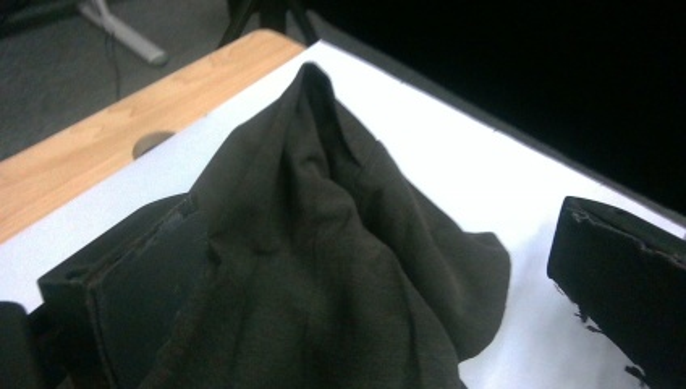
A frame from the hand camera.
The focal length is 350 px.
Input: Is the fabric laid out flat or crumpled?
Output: It is crumpled and bunched up into folds.
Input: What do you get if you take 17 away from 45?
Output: 28
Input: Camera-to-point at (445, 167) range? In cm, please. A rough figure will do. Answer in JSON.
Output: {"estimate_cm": 36}
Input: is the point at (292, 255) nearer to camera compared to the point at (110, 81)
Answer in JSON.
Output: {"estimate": true}
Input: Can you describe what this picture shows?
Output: A dark cloth is bunched up between two black gripper fingers above a table with a white surface and a light wooden edge.
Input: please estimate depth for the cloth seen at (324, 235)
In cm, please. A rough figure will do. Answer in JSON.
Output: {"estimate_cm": 19}
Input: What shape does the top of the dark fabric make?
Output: A narrow peak
